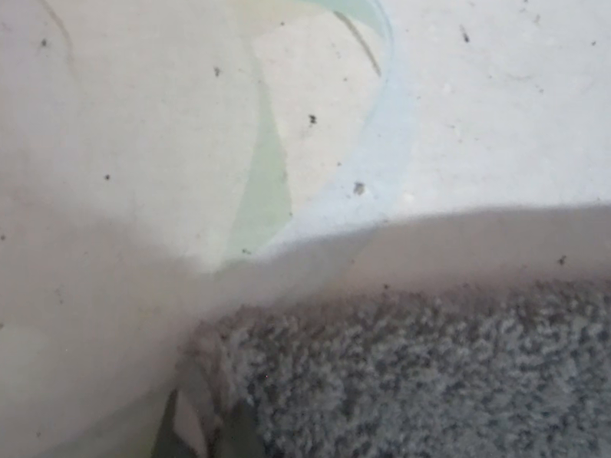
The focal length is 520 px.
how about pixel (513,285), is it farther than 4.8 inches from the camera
yes
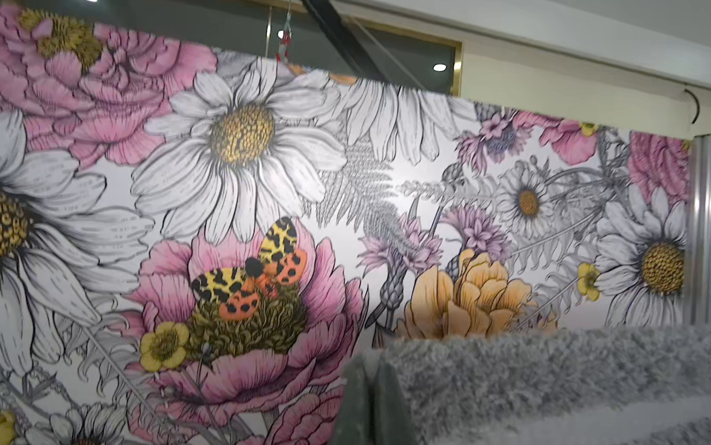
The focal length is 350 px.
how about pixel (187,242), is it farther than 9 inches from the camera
yes
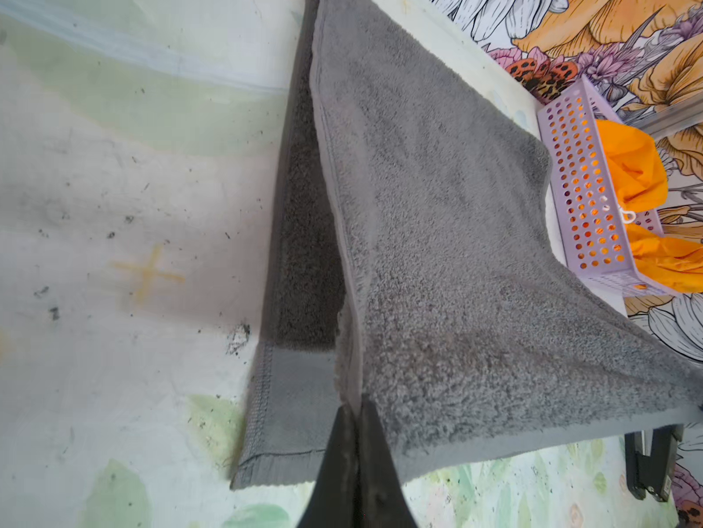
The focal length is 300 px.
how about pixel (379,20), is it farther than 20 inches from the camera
no
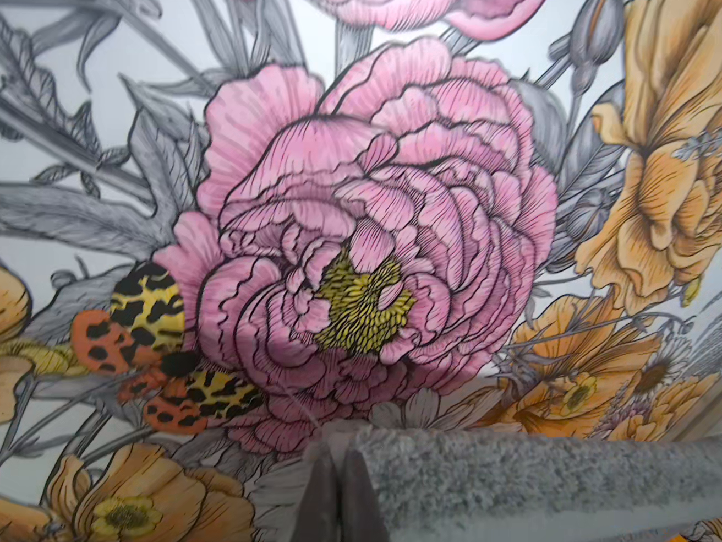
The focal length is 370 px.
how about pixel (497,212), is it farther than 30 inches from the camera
no
